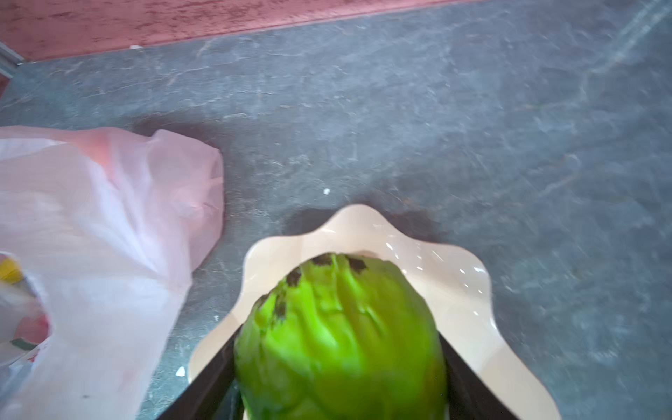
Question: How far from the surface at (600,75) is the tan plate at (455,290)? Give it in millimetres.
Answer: Close to 317 millimetres.

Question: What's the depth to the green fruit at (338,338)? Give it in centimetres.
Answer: 6.4 centimetres.

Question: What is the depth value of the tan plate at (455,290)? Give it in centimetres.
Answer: Maybe 19.0 centimetres.

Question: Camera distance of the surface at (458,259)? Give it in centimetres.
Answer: Depth: 18.4 centimetres.

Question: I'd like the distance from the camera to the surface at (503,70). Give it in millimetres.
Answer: Maybe 304 millimetres.

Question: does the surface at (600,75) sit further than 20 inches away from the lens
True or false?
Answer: False

